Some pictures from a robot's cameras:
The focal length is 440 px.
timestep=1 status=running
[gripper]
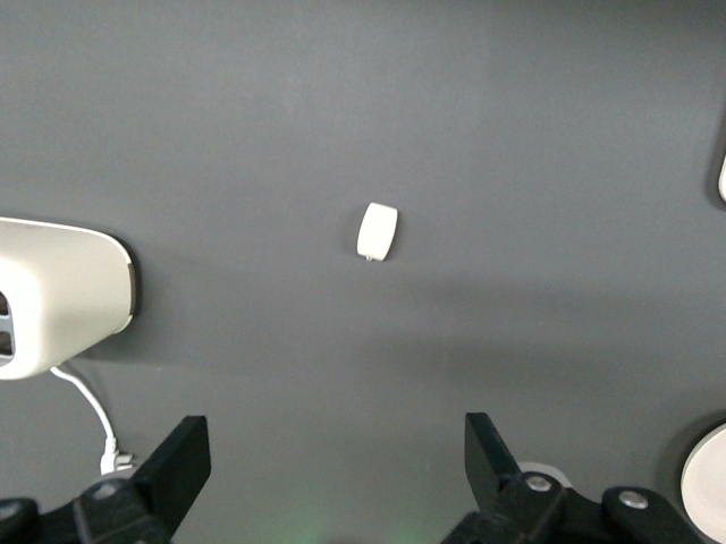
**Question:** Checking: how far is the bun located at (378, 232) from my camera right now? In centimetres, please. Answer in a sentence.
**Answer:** The z-distance from the camera to the bun located at (378, 232) is 50.4cm.

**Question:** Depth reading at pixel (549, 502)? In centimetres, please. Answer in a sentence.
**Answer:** In camera coordinates, pixel (549, 502) has a depth of 9.9cm.

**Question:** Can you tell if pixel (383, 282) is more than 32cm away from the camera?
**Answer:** Yes.

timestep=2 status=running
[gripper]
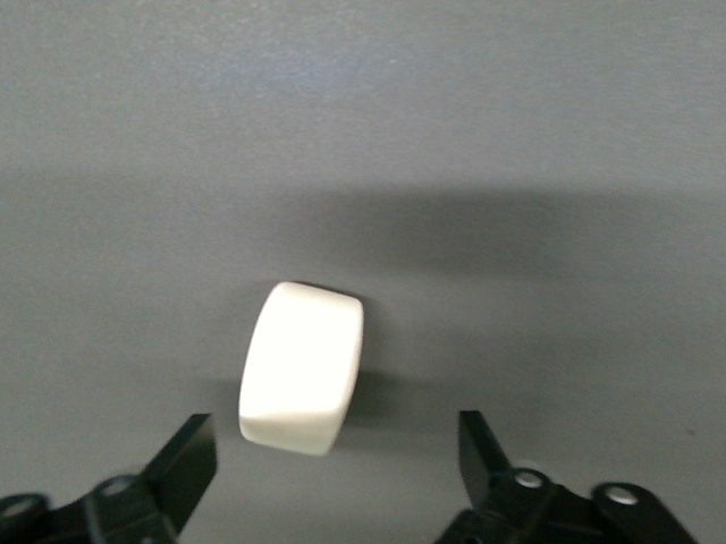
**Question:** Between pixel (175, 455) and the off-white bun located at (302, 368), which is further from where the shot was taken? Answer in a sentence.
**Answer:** Comparing the off-white bun located at (302, 368) with pixel (175, 455), the object at greater depth is the off-white bun located at (302, 368).

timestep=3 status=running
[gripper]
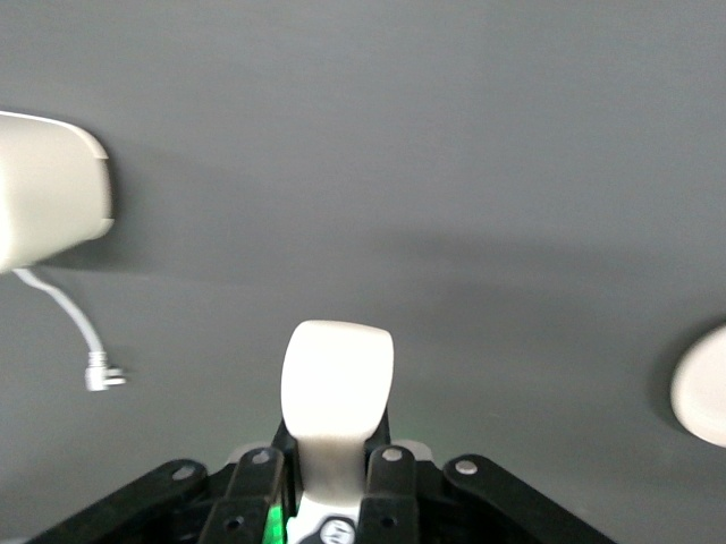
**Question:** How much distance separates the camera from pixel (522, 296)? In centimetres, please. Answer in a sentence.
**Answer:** Along the camera's viewing axis, pixel (522, 296) is 54.2cm out.

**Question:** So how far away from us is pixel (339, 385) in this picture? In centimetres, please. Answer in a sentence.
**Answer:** Looking through the camera, pixel (339, 385) is about 13.6cm away.

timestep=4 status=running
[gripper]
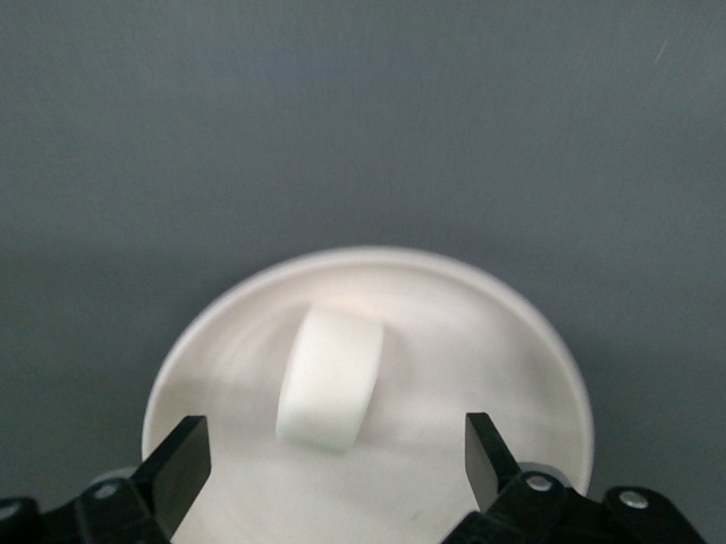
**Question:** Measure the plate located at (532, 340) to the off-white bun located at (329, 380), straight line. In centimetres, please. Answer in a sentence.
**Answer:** The distance from the plate located at (532, 340) to the off-white bun located at (329, 380) is 8.9cm.

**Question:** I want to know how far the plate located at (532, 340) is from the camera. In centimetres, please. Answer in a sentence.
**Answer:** The plate located at (532, 340) sits 19.1cm from the camera.

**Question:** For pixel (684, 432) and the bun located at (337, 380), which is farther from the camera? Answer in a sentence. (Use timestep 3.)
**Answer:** Out of pixel (684, 432) and the bun located at (337, 380), the one further from the camera is pixel (684, 432).

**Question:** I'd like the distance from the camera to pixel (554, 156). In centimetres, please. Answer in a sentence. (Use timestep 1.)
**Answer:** From where the picture was taken, pixel (554, 156) is about 48.9cm away.

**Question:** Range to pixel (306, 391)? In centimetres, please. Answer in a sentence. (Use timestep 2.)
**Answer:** From where the picture was taken, pixel (306, 391) is about 14.7cm away.

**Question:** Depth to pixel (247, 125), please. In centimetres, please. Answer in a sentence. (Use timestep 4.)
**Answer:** The camera sees pixel (247, 125) at a depth of 18.8cm.

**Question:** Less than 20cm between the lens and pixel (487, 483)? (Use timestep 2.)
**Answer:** Yes.

